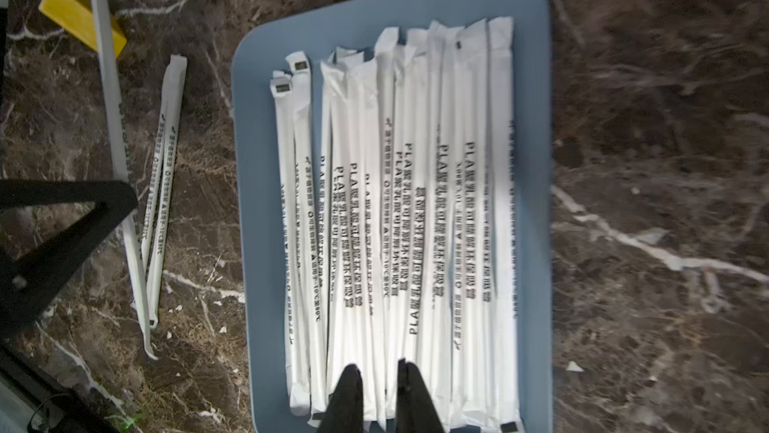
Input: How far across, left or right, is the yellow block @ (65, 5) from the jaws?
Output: To line the gripper up with the yellow block @ (65, 5), it needs to move 26.7 centimeters to the left.
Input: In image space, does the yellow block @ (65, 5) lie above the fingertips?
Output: Yes.
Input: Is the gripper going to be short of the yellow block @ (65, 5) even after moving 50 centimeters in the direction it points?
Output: no
